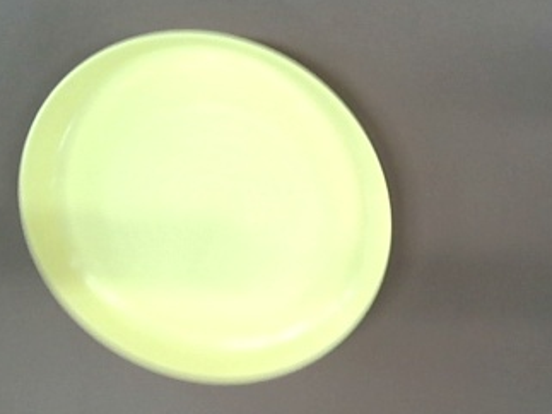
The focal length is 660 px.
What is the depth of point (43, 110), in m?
0.305
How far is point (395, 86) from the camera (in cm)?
30.3
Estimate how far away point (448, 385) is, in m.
0.379
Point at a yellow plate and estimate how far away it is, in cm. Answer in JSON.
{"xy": [207, 218], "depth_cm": 33.9}
